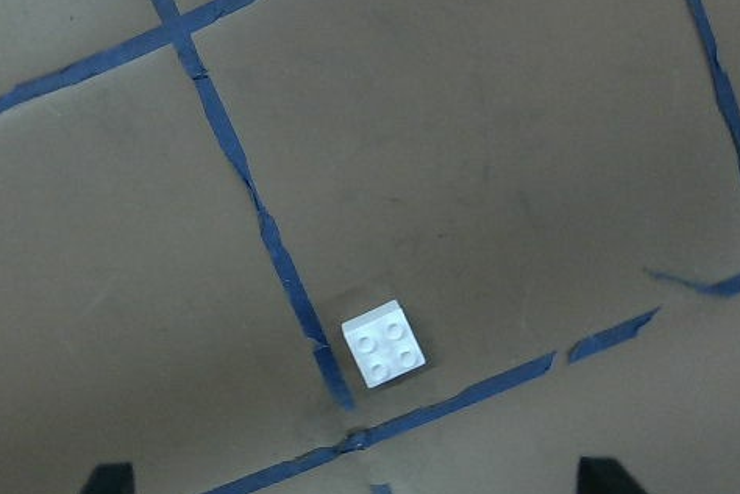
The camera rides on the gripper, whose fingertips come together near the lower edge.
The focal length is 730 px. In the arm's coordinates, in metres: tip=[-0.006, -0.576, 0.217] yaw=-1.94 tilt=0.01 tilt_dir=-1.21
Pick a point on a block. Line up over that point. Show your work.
Block: at (380, 336)
Spot straight below the gripper: (318, 282)
Gap right in the picture ≈ 0.030 m
Gap up in the picture ≈ -0.024 m
Picture right, in the arm's axes = (cos(yaw), sin(yaw)) = (cos(-1.94), sin(-1.94)) = (-0.361, -0.933)
Picture up, in the arm's axes = (-sin(yaw), cos(yaw)) = (0.933, -0.361)
Move = gap right × picture right + gap up × picture up = 0.030 × (-0.361, -0.933) + (-0.024) × (0.933, -0.361) = (-0.033, -0.019) m
Target = tip + move = (-0.006, -0.576) + (-0.033, -0.019) = (-0.039, -0.595) m
Length of the move = √((-0.033)² + (-0.019)²) = 0.038 m
Lined up before the move (within 0.02 m)? 0.038 ≥ 0.02, so no
